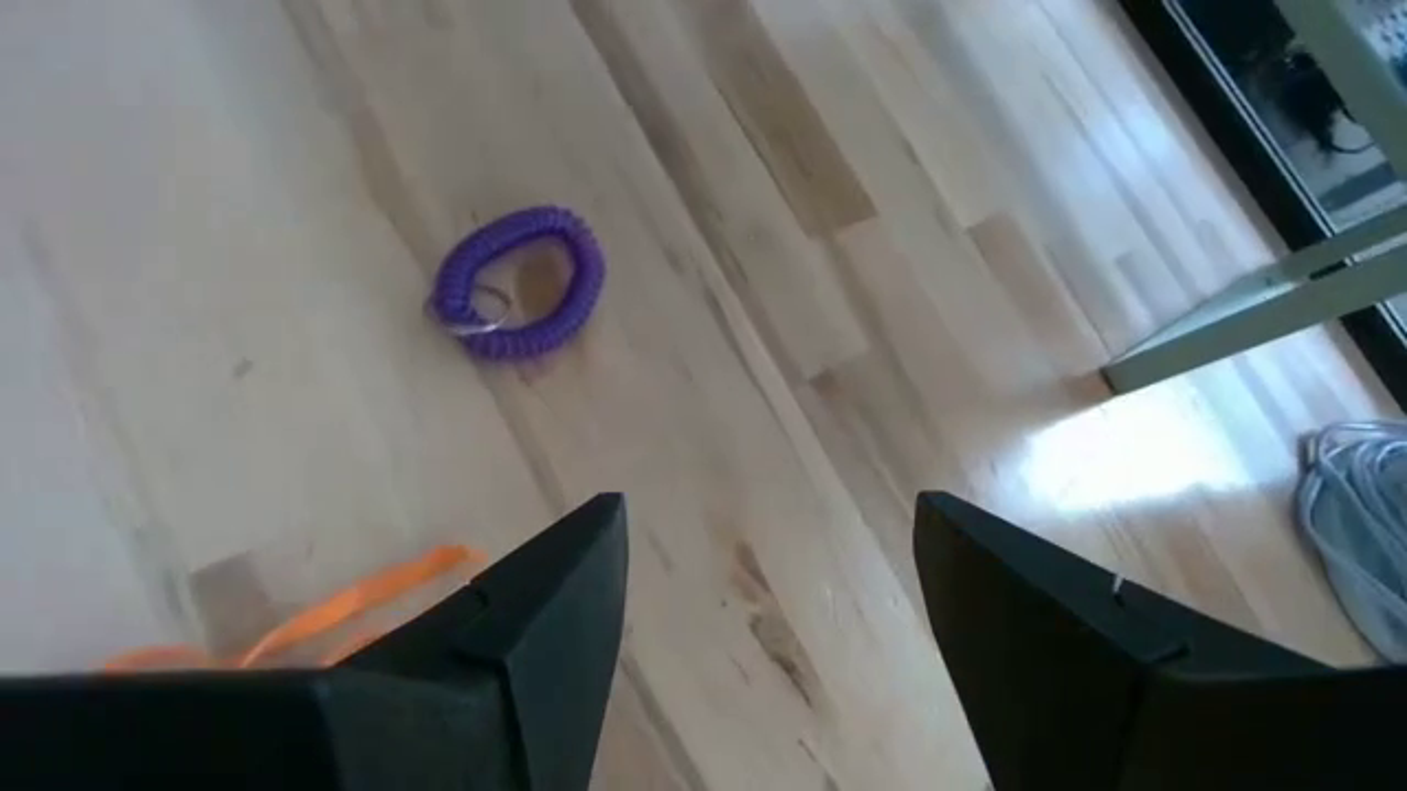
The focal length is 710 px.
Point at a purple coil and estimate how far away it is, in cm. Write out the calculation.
Location: (535, 223)
Endpoints: (473, 233), (575, 335)
Size in the image = sqrt((575 - 473)^2 + (335 - 233)^2) = 144 px
Physical size: about 4.3 cm
Depth = focal length * physical size / size in the image = 710 * 4.3 / 144 = 21.2 cm
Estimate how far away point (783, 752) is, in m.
0.203
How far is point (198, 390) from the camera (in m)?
0.173
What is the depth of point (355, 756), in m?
0.038
